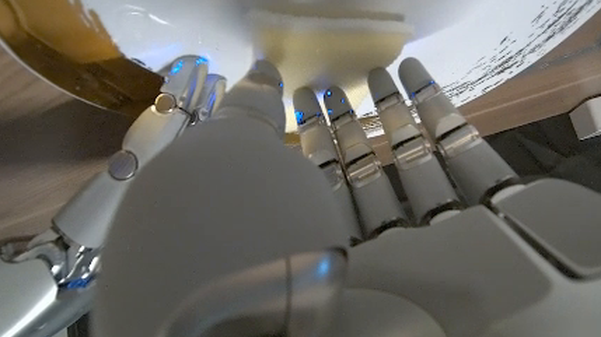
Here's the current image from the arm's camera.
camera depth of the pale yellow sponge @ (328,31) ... 0.134 m.
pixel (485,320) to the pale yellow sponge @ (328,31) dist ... 0.117 m.
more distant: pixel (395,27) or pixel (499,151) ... Pixel (499,151).
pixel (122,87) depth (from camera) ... 0.174 m.
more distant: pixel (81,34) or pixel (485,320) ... Pixel (81,34).
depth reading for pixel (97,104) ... 0.179 m.
